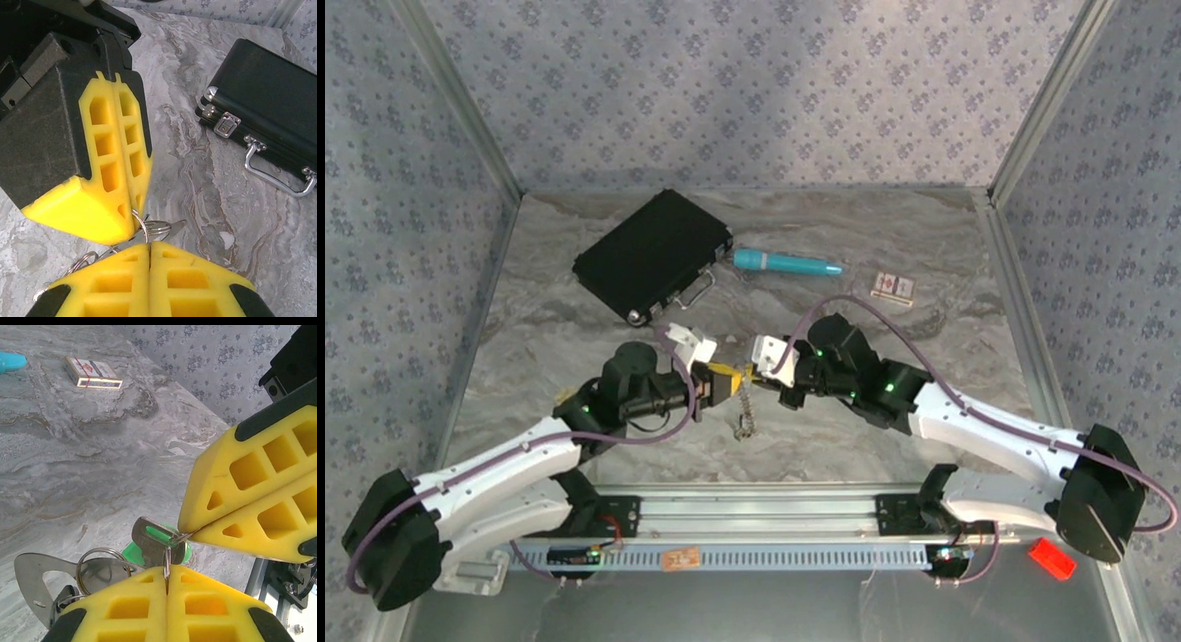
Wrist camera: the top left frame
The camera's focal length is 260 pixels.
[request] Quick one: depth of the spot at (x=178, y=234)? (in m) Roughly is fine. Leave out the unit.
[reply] 0.30
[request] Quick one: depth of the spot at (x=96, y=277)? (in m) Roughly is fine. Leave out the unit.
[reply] 0.07
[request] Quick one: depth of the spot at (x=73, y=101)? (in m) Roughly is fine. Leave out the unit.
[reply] 0.08
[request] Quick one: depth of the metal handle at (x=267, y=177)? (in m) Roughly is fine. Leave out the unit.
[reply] 0.38
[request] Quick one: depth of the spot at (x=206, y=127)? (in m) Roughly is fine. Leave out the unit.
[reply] 0.41
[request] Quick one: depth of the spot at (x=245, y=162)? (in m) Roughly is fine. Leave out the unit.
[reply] 0.38
